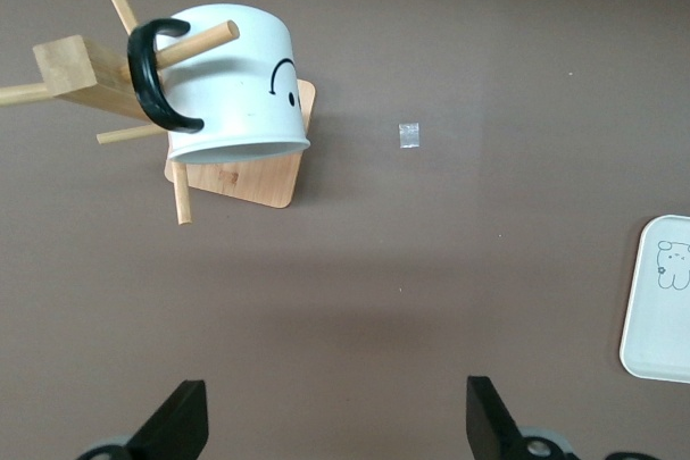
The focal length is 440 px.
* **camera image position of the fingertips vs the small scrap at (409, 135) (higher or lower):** lower
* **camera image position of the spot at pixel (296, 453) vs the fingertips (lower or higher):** lower
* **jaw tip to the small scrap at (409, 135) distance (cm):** 43.3
